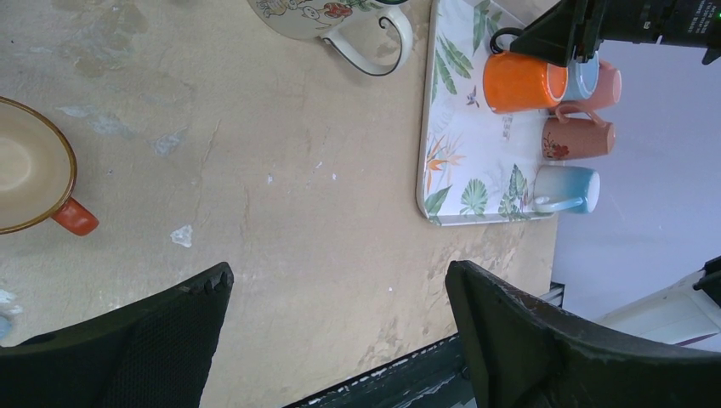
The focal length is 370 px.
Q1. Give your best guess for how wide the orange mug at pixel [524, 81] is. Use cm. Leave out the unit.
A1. 7.2

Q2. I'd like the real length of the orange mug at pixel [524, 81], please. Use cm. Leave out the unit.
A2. 11.0

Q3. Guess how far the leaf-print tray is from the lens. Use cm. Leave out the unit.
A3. 53.9

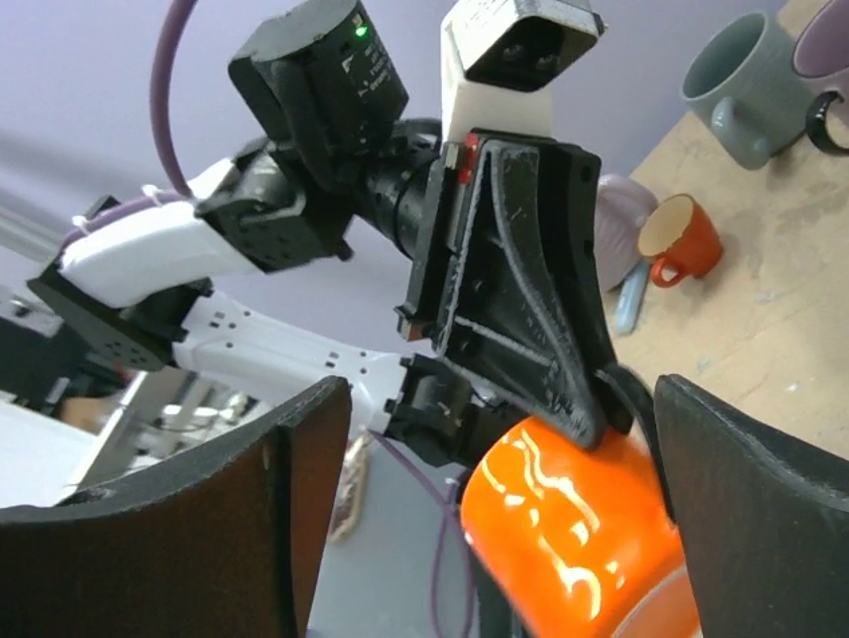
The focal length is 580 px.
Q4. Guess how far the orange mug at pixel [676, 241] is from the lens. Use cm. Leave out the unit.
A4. 47.5

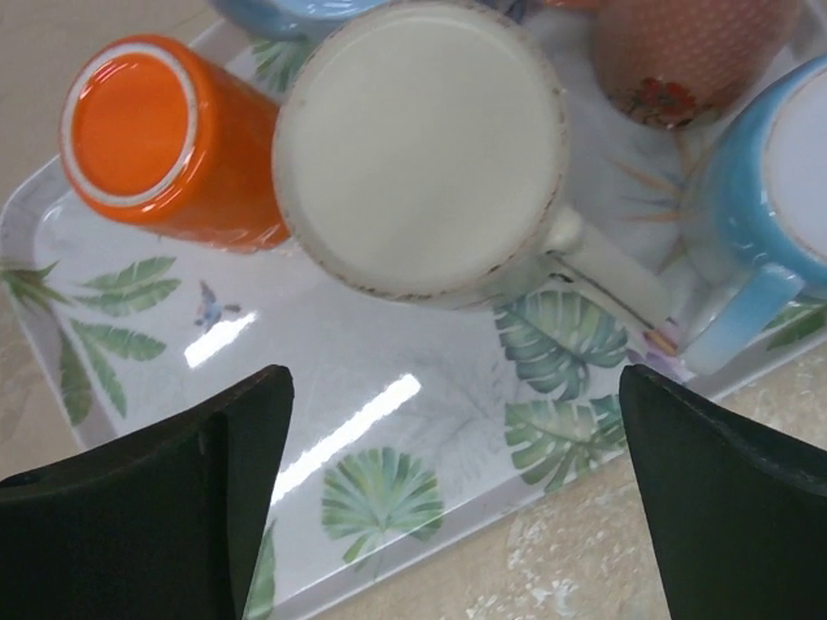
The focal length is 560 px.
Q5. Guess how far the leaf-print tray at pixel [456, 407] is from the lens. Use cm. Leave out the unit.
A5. 29.3

